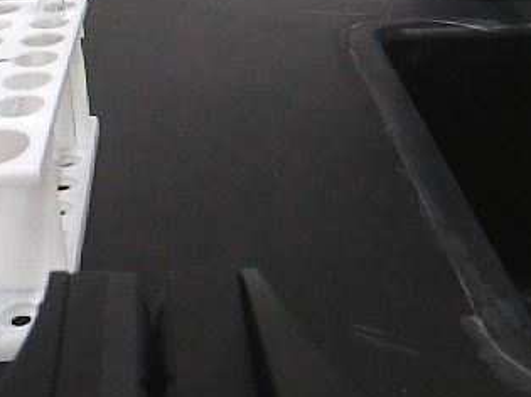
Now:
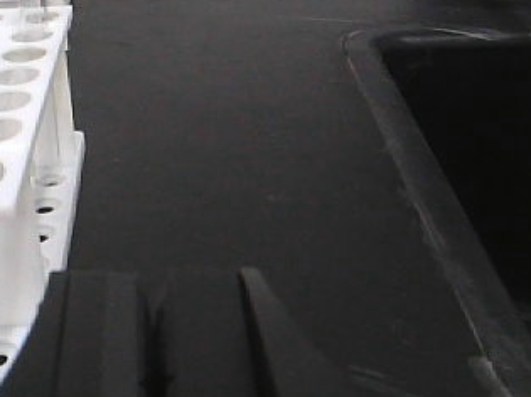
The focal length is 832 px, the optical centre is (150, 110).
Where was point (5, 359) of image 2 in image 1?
[29, 320]
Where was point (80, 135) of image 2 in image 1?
[94, 120]
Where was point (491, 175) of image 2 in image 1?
[490, 163]
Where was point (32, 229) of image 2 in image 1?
[53, 202]
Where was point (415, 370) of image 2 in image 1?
[410, 328]
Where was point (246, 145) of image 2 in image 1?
[253, 129]
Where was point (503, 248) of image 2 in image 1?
[502, 233]
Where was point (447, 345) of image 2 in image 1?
[441, 306]
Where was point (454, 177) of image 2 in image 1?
[454, 164]
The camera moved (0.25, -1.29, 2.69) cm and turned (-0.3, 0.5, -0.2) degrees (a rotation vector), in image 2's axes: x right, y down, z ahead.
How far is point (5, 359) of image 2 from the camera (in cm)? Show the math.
Same point in image 1: (29, 320)
Lens distortion: small
With the camera's turn undone = (29, 320) rotated by (0.3, -0.5, 0.2) degrees = (21, 315)
Disparity in y = 315 - 359 = -44 px
Pixels from centre = 315 - 110 = 205 px
Depth = (focal length * move down - pixels from centre * move ahead) / disparity = (832 * (-1.29) - 205 * 2.69) / (-44) = (-1073.28 - 551.45) / (-44) = -1624.73 / (-44) = 36.9 cm
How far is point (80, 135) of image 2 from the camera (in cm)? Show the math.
Same point in image 1: (94, 120)
Lens distortion: small
With the camera's turn undone = (94, 120) rotated by (0.3, -0.5, 0.2) degrees = (87, 115)
Disparity in y = 115 - 135 = -20 px
Pixels from centre = 115 - 110 = 5 px
Depth = (focal length * move down - pixels from centre * move ahead) / disparity = (832 * (-1.29) - 5 * 2.69) / (-20) = (-1073.28 - 13.45) / (-20) = -1086.73 / (-20) = 54.3 cm
